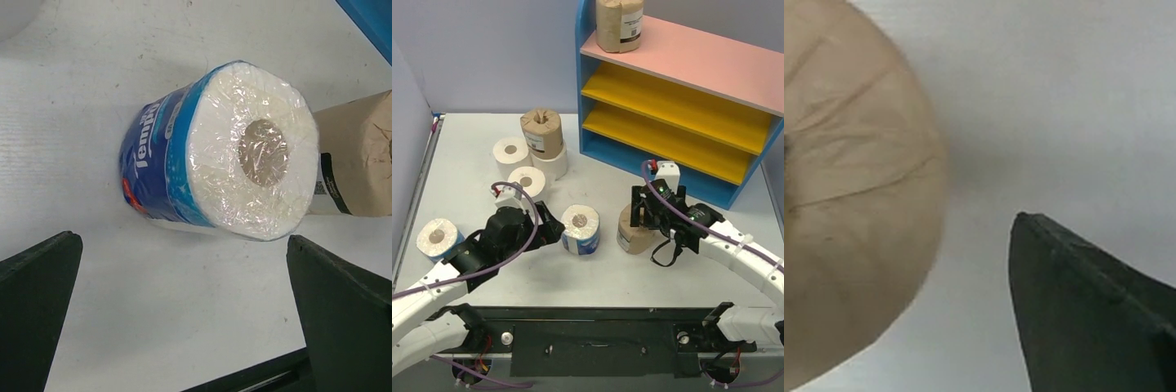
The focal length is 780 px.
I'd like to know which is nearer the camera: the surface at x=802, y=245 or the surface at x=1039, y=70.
Of the surface at x=802, y=245 and the surface at x=1039, y=70, the lower depth value goes to the surface at x=802, y=245.
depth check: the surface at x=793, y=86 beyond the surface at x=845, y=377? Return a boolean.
false
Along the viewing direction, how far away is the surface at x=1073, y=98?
In this image, the depth of the surface at x=1073, y=98 is roughly 29.3 cm.
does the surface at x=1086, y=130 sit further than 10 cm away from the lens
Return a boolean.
true
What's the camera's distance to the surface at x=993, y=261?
The camera is separated from the surface at x=993, y=261 by 29.6 cm.
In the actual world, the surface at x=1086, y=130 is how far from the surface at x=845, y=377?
distance from the surface at x=1086, y=130 to the surface at x=845, y=377 is roughly 12.8 cm
